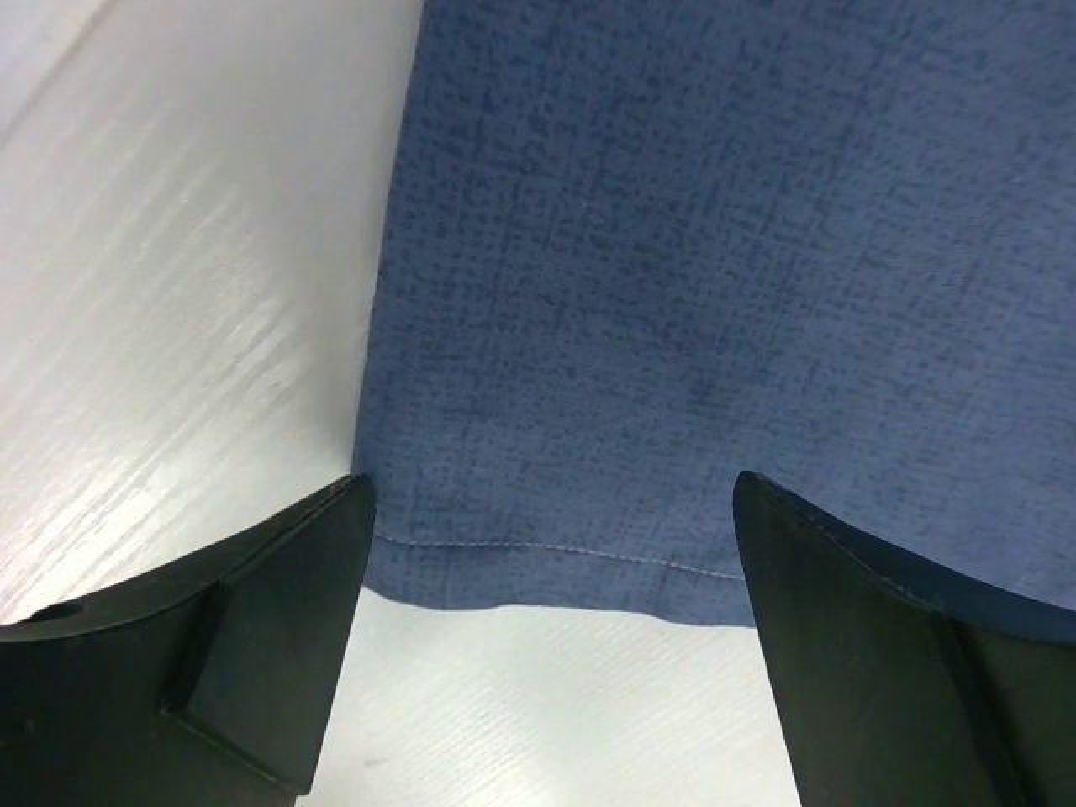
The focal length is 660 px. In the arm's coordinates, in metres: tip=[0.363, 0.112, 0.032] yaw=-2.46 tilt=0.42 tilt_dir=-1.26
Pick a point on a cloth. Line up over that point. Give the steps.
Cloth: pixel (703, 239)
Where the gripper would land: (544, 464)
Error right in the image ≈ 0.033 m
Error up in the image ≈ 0.053 m
Image right, in the arm's axes = (cos(yaw), sin(yaw)) = (cos(-2.46), sin(-2.46)) = (-0.777, -0.630)
Image up, in the arm's axes = (-sin(yaw), cos(yaw)) = (0.630, -0.777)
Move = error right × image right + error up × image up = 0.033 × (-0.777, -0.630) + 0.053 × (0.630, -0.777) = (0.008, -0.062) m
Target = tip + move = (0.363, 0.112) + (0.008, -0.062) = (0.371, 0.050) m
Length of the move = √(0.008² + (-0.062)²) = 0.063 m
Lined up to begin with (within 0.02 m)? 0.063 ≥ 0.02, so no
